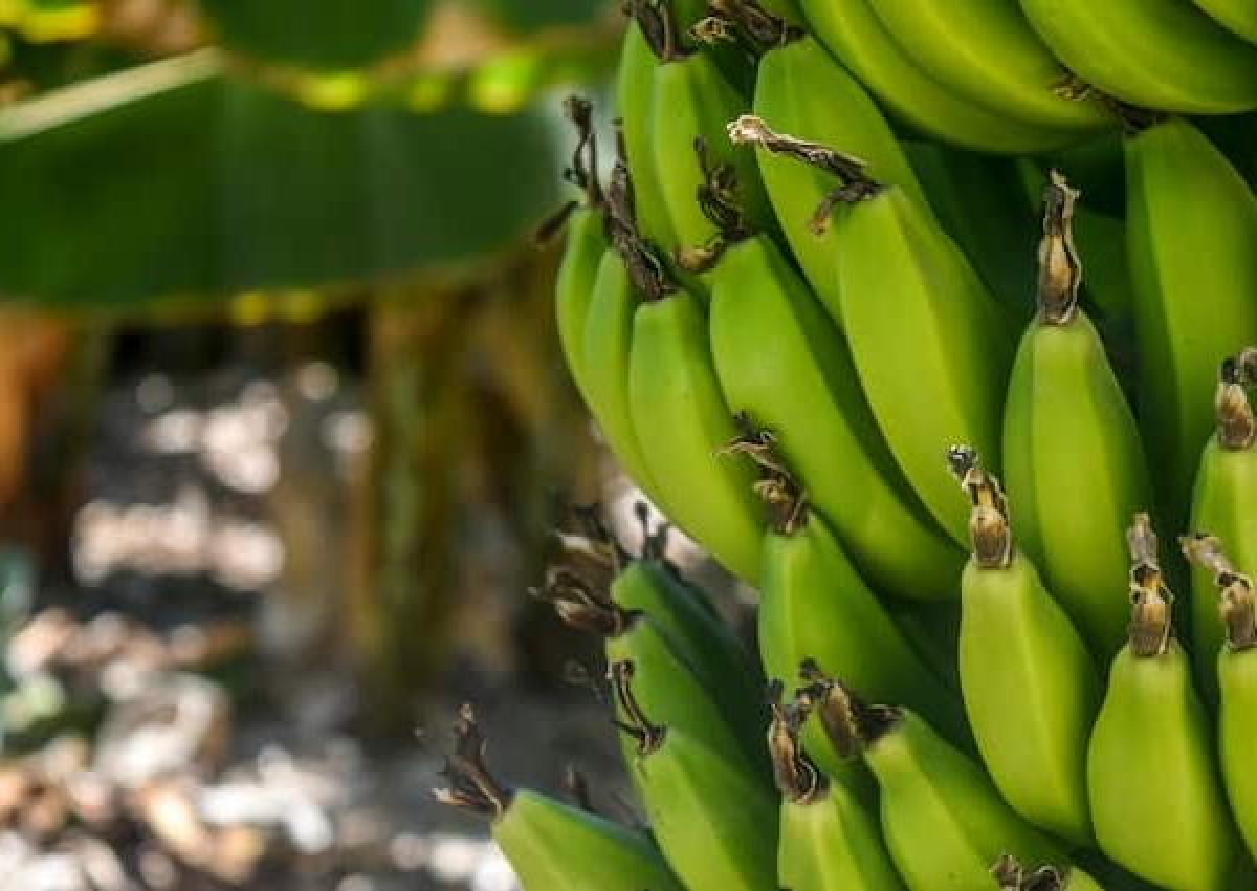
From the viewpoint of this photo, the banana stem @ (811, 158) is 81.3 cm away.
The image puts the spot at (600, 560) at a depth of 99.3 cm.
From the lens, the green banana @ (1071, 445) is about 80.4 cm away.
